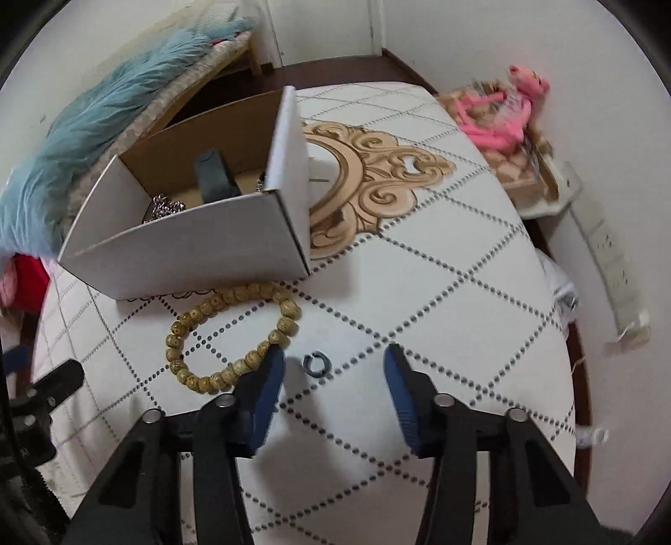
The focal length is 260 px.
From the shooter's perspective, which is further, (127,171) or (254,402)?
(127,171)

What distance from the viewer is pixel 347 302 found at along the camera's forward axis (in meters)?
0.144

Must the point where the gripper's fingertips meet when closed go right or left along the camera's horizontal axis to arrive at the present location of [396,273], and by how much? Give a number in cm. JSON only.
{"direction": "right", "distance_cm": 3.6}

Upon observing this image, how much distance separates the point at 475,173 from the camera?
18.0cm

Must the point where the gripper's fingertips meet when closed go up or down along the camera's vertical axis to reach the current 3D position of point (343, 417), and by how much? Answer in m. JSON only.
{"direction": "down", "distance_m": 0.030}

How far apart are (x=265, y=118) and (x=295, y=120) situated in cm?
4.3

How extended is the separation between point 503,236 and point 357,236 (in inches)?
4.12

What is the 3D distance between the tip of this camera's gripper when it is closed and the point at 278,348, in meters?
0.033

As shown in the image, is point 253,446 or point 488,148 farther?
point 488,148

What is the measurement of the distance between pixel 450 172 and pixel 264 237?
160mm

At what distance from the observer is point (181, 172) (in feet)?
0.636

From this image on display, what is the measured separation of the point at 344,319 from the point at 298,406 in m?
0.053

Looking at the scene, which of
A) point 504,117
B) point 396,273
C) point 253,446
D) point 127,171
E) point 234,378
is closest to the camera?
point 253,446

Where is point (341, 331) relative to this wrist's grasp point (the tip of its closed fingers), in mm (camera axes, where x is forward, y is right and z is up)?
(8, 3, 11)

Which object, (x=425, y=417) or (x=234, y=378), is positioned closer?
(x=425, y=417)

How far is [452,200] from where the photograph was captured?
0.170 m

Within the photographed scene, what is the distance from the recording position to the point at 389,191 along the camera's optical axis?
0.178m

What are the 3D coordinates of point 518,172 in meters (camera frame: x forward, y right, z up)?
(0.467, 0.451, 0.275)

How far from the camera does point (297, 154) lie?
13.9 centimetres

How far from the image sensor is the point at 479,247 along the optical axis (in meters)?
0.149

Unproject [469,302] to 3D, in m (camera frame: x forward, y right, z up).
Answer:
(0.135, 0.078, -0.010)

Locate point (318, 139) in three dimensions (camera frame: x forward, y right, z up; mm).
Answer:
(219, -15, 139)

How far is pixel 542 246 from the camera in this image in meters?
0.545

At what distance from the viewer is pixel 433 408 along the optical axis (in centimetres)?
7.1

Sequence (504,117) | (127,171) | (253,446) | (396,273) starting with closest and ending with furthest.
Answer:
(253,446) < (396,273) < (127,171) < (504,117)

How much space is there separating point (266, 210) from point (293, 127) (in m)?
0.073

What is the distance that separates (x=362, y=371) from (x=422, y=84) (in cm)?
163.0
